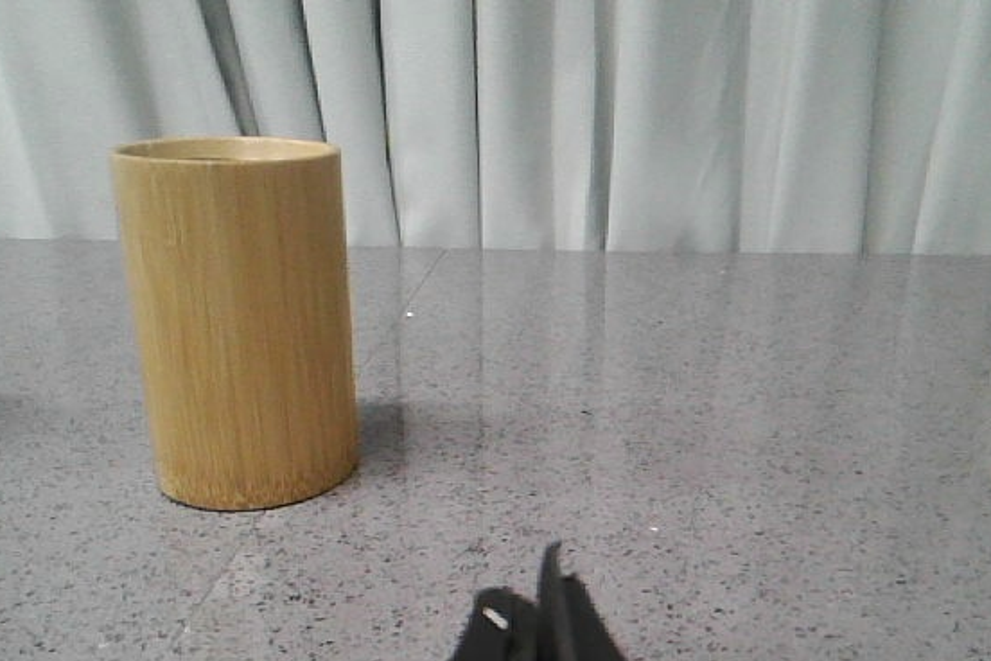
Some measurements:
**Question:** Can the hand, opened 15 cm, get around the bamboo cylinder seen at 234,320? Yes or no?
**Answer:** Yes.

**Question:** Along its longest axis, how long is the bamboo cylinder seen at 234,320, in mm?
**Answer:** I'd guess 150 mm.

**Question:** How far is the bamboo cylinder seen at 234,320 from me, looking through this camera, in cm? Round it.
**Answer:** About 31 cm.

